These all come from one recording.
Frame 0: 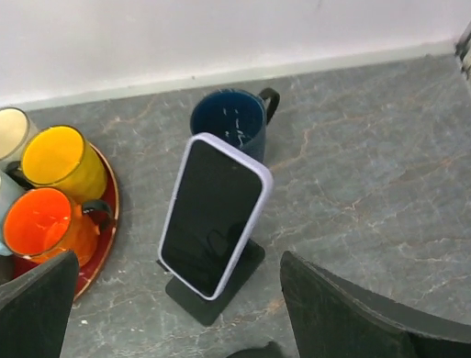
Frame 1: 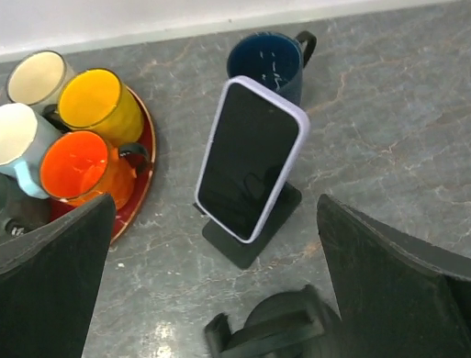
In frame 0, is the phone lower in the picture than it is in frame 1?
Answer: yes
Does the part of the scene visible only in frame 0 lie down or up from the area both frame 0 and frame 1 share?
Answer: up
